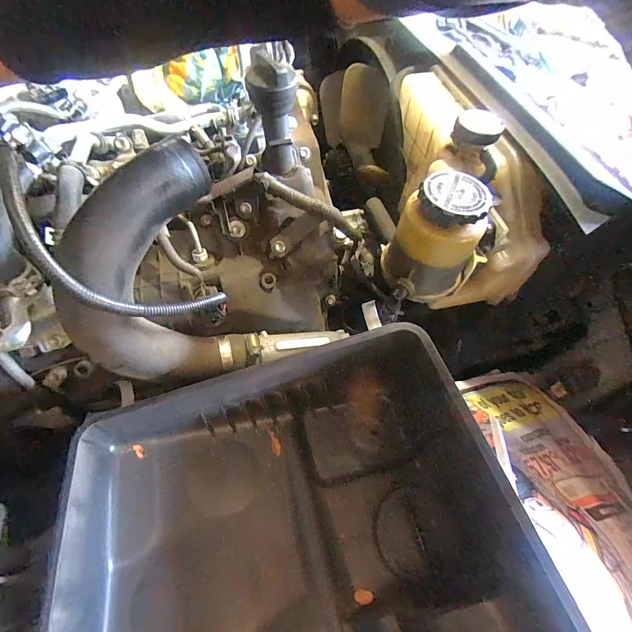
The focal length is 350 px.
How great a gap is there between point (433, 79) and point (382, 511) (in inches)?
20.97

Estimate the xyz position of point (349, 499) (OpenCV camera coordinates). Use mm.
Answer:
(32, 179, 340)

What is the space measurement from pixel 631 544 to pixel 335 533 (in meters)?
0.264

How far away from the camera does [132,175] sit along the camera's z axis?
260 millimetres

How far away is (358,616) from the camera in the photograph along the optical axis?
27.6 centimetres

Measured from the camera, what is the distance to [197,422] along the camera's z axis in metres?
0.333

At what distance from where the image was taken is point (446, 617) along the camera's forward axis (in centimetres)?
26.1

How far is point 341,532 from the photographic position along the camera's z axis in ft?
1.057

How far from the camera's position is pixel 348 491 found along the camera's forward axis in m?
0.345

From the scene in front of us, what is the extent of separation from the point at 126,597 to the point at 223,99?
64.6 centimetres

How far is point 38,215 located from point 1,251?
0.137 metres

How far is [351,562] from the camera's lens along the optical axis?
12.03 inches

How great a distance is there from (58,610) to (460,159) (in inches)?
20.31

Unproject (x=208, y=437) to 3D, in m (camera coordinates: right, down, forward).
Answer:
(-0.104, 0.118, 0.338)

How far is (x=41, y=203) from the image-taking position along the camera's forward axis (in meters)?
0.366

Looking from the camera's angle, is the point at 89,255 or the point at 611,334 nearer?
the point at 89,255

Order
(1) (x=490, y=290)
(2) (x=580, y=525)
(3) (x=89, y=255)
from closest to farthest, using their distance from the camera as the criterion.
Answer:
(3) (x=89, y=255), (2) (x=580, y=525), (1) (x=490, y=290)

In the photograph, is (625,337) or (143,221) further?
(625,337)

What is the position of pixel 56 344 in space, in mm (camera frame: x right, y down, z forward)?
(-272, 29, 365)

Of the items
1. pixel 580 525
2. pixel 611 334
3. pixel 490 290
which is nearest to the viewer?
pixel 580 525

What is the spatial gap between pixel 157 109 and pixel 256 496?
0.571m

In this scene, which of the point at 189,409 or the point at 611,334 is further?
the point at 611,334

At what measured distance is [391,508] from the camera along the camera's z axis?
33.1 centimetres
